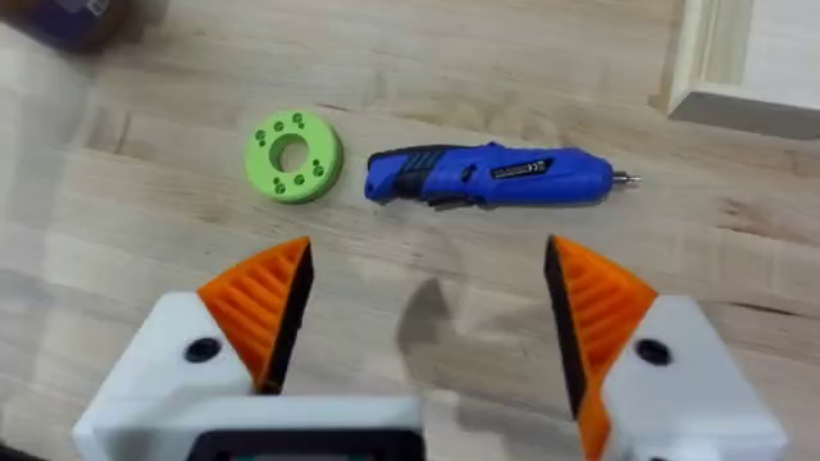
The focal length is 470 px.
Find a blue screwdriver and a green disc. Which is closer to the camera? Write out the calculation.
Blue screwdriver: at (491, 174), depth ≈ 37.8 cm
Green disc: at (297, 186), depth ≈ 42.2 cm
Depths: 37.8 < 42.2
Closer to the camera: blue screwdriver
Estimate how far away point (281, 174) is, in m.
0.426
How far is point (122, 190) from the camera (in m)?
0.470
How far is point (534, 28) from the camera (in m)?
0.444
